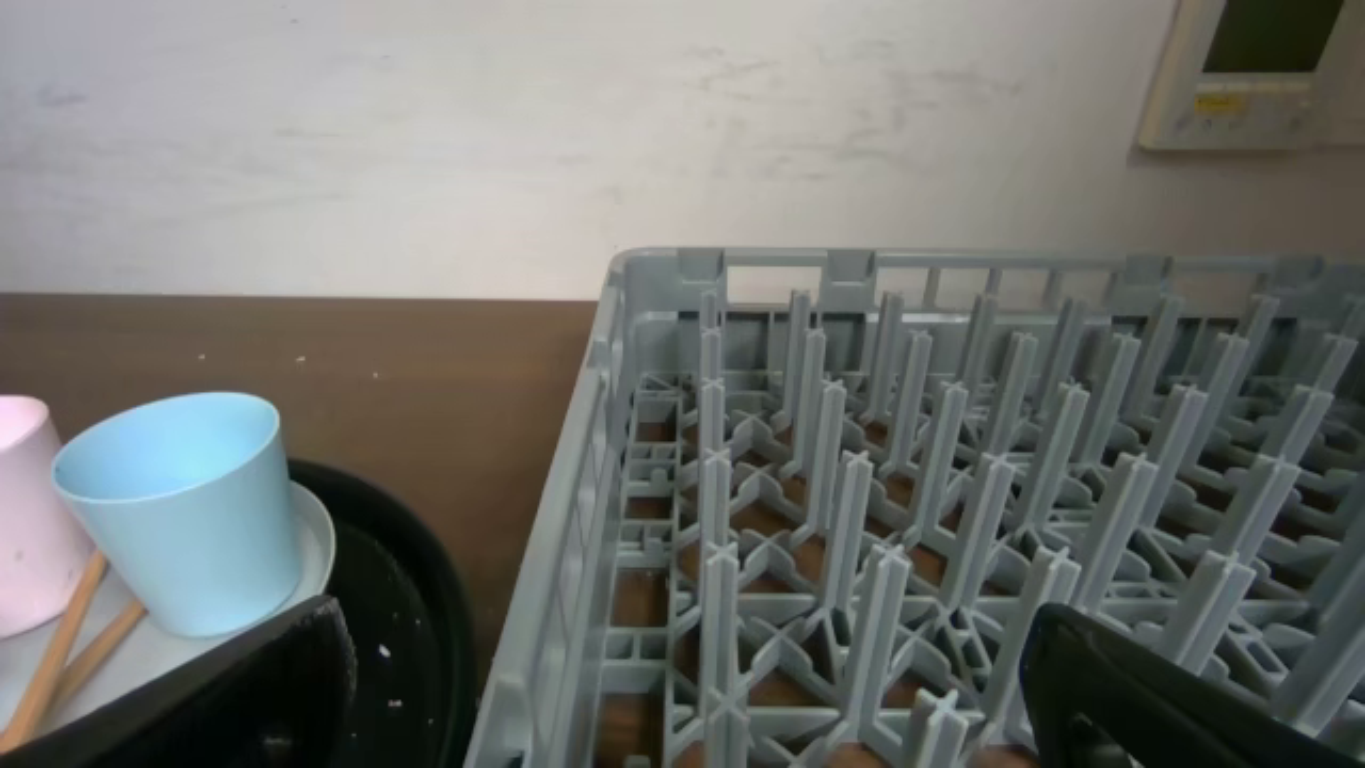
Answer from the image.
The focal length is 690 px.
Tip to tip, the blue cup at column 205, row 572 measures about 4 in.
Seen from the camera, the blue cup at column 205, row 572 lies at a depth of 11 in.
